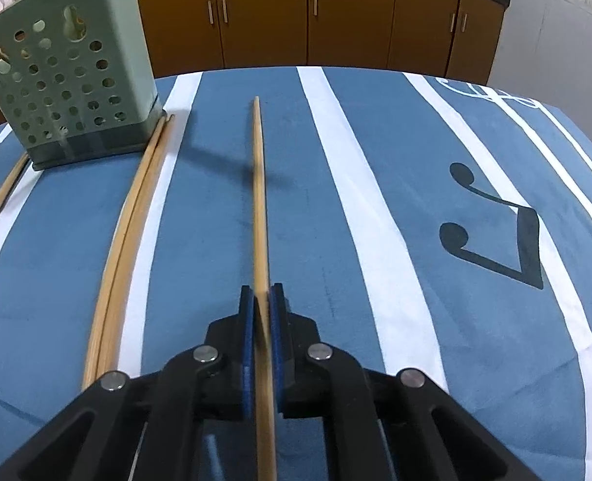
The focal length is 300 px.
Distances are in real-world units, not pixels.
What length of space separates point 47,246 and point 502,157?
362mm

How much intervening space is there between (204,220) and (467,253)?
0.150 meters

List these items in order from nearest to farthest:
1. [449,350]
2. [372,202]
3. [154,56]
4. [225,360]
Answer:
[225,360] < [449,350] < [372,202] < [154,56]

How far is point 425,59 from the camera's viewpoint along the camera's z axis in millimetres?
1242

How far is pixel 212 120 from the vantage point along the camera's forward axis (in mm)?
220

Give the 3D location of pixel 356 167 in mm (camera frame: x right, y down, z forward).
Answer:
(41, -47, 191)

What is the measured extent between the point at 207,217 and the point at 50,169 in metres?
0.162

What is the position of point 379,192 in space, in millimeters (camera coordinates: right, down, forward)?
(52, -29, 178)

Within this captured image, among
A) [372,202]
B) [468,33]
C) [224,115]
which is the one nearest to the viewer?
[372,202]

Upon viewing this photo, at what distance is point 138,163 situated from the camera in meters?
0.188

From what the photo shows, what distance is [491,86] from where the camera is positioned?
4.463 feet

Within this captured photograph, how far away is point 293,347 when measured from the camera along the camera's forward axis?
7.9 centimetres

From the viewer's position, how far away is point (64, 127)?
0.162 meters

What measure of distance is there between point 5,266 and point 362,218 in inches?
9.12

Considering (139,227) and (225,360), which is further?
(139,227)

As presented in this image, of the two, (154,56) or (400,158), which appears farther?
(154,56)

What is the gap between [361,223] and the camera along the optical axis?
16.2 cm

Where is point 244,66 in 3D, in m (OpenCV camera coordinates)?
(-0.213, -0.774, 1.157)

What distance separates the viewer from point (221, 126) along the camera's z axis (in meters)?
0.215

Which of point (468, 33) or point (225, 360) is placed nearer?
point (225, 360)

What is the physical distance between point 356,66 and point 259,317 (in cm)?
145.6

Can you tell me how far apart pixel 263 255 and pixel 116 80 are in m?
0.148

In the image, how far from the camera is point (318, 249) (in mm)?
151
